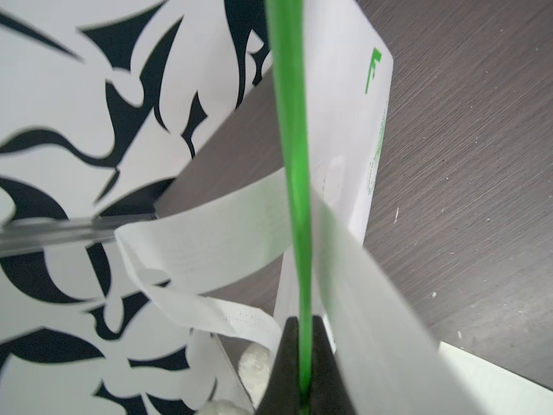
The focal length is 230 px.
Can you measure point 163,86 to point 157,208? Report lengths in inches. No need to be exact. Approx. 12 inches
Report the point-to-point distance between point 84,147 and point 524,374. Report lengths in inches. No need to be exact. Approx. 27 inches
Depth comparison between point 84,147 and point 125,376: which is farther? Point 125,376
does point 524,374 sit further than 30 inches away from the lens No
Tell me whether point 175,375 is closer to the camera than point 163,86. No
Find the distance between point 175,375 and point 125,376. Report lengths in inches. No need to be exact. Approx. 3 inches
